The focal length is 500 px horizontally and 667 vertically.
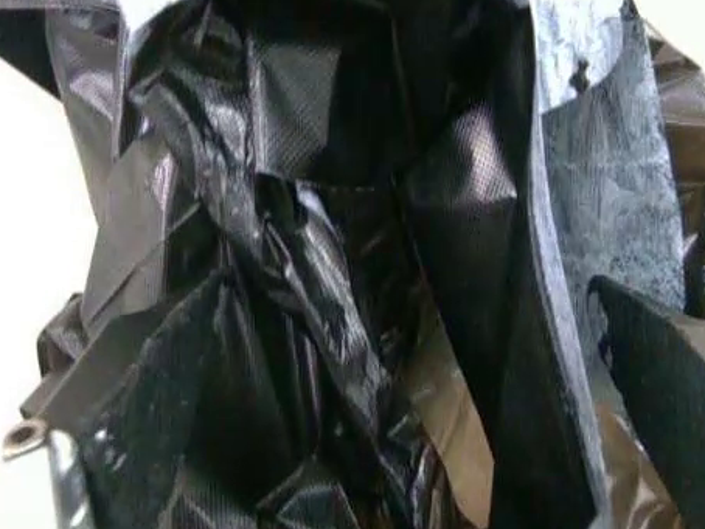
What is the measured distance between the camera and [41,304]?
0.856ft

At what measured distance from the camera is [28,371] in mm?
272

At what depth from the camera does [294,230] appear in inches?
4.76

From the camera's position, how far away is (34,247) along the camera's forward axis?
0.817 feet
